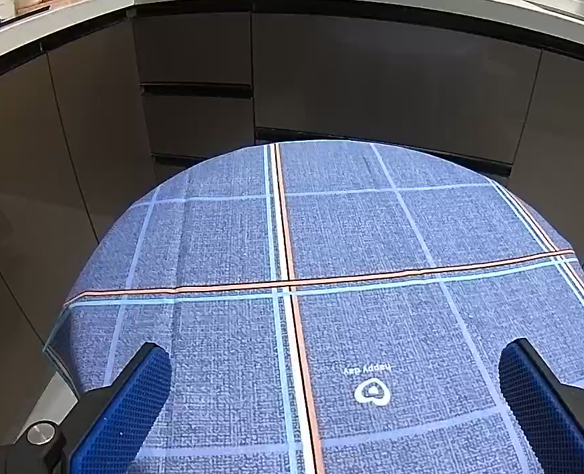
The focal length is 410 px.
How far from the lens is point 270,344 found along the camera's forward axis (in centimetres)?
34.5

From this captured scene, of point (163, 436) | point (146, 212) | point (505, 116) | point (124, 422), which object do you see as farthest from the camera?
point (505, 116)

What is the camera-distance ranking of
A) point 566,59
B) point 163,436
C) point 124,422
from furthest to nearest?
1. point 566,59
2. point 163,436
3. point 124,422

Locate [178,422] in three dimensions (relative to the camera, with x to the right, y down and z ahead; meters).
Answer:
(-0.089, 0.140, 0.283)

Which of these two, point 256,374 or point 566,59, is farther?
point 566,59

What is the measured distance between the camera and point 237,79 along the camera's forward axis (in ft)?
3.308

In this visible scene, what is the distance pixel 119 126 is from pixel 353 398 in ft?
3.344

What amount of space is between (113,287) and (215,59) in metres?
0.785

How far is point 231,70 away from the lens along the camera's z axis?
99.9 centimetres

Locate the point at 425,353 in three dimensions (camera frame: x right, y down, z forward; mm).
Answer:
(113, 101, 330)

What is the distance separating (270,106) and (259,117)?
4.6 cm

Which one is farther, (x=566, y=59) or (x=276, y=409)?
(x=566, y=59)

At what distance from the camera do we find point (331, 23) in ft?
2.785

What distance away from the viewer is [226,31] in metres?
0.933

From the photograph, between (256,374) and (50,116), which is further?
(50,116)

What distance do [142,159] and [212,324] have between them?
970 mm

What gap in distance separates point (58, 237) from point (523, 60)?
3.831ft

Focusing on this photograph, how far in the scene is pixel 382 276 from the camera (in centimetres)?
40.6

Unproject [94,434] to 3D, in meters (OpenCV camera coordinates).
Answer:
(-0.043, 0.041, 0.073)

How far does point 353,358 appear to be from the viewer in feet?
1.084

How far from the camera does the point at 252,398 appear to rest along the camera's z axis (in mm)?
303

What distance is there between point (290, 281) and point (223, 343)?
0.313ft

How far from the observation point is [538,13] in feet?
2.203
